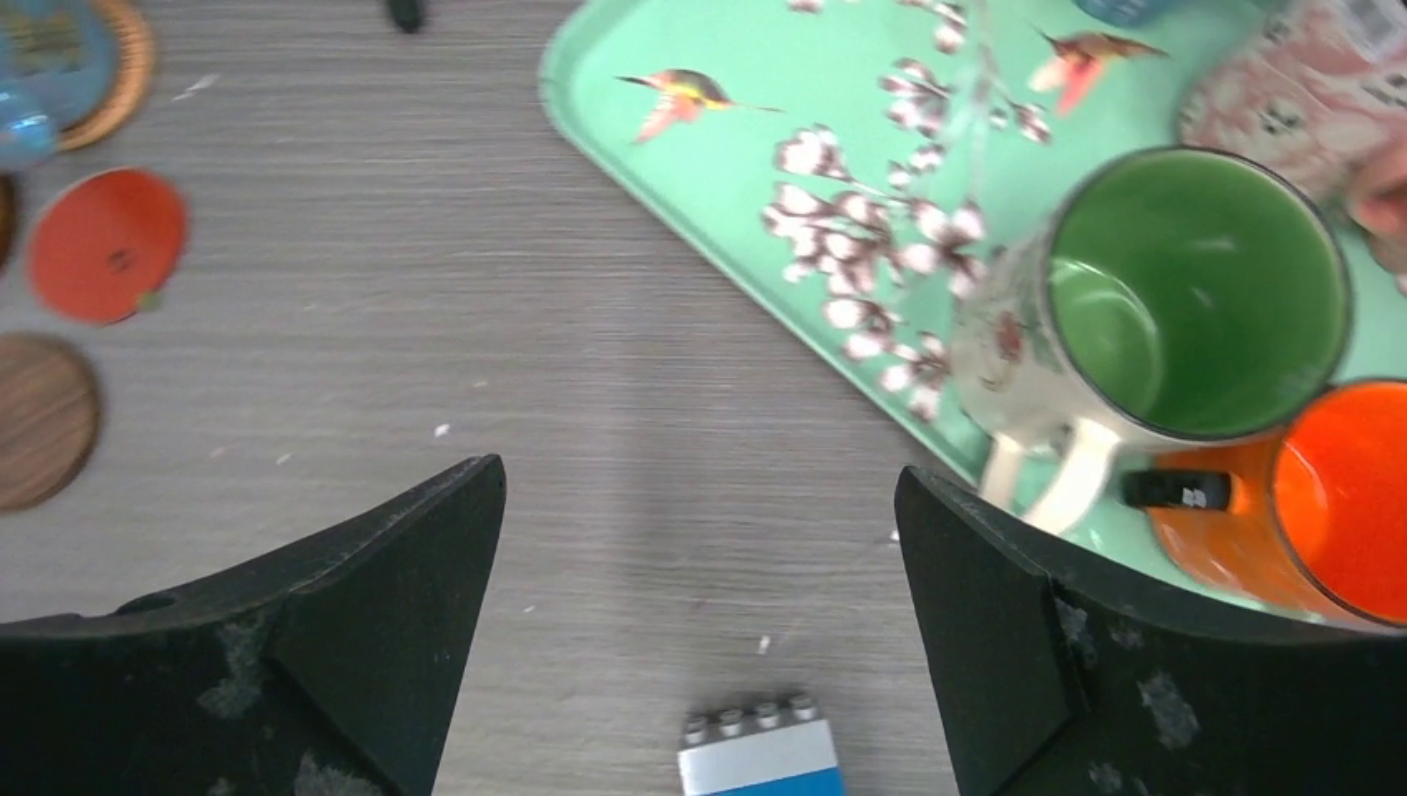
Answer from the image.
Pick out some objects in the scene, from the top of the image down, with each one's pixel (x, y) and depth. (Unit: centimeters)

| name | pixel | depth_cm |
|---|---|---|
| brown wooden coaster | [135, 40] | 38.8 |
| patterned pink cup | [1318, 97] | 27.9 |
| mint green tray | [701, 110] | 37.2 |
| brown wooden coaster | [9, 216] | 37.4 |
| red round coaster | [103, 251] | 37.2 |
| green mug | [1177, 297] | 30.8 |
| brown wooden coaster | [50, 403] | 35.5 |
| orange mug | [1311, 516] | 31.9 |
| blue and white block | [772, 750] | 29.3 |

